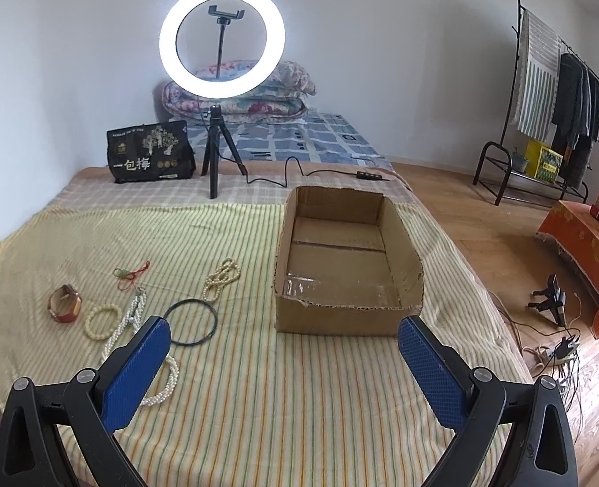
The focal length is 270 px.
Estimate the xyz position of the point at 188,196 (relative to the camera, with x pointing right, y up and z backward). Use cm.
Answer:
(-24.1, 10.2, -54.7)

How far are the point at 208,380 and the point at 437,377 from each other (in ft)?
0.779

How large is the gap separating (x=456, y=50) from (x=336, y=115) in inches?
42.29

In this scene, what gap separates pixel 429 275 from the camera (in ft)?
1.292

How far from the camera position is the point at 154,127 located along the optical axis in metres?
0.546

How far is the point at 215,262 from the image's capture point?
382mm

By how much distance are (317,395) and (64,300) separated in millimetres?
372

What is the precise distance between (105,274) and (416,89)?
196.2 cm

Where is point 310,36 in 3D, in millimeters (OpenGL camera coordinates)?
(89, 1278, -1318)

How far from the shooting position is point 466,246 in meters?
1.056

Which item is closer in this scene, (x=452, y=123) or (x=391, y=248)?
(x=391, y=248)

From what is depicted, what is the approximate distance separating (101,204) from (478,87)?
231.3 cm

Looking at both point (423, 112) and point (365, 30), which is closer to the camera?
point (365, 30)

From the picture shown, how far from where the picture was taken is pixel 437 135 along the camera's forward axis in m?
1.720

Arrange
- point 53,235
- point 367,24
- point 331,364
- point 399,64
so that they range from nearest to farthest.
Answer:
point 331,364
point 53,235
point 367,24
point 399,64

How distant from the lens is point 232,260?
0.386 m

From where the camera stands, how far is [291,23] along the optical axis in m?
1.260

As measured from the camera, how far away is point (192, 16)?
39.1 cm

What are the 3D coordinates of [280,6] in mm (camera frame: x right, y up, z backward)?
(-89, 1449, -1182)

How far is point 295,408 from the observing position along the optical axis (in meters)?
0.227

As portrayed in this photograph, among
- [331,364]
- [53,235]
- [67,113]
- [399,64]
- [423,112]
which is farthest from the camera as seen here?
[423,112]

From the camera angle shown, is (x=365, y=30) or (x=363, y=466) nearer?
(x=363, y=466)

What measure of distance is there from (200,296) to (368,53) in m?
1.761
